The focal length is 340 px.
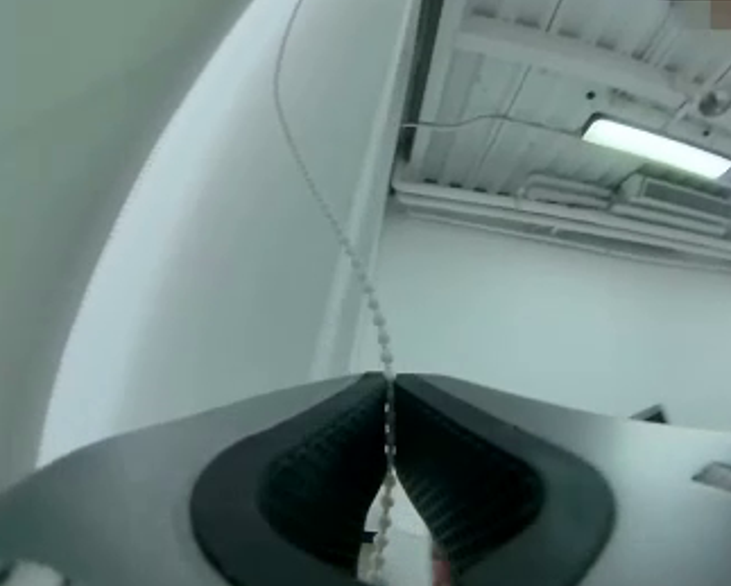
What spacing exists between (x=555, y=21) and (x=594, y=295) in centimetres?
219.1

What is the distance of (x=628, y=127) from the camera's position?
140.4 centimetres

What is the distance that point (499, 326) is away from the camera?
2597 mm

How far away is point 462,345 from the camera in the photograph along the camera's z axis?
8.479 feet

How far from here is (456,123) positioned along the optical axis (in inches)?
80.63

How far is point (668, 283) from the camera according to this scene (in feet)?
8.39

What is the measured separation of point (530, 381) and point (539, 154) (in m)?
1.73

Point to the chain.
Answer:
(370,293)

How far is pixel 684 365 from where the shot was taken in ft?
8.09

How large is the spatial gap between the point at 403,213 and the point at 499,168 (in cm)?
86.2

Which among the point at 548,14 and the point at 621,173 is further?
the point at 621,173

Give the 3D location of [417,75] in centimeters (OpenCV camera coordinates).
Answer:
(29.0, -120.1, 162.9)

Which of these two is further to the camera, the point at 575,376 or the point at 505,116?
the point at 575,376

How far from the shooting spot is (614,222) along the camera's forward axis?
7.390 feet

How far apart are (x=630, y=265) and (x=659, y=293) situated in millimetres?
399

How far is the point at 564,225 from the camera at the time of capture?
2.38m

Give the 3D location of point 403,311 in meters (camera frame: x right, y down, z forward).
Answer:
(0.293, 0.143, 2.643)

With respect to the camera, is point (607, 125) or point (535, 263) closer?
point (607, 125)
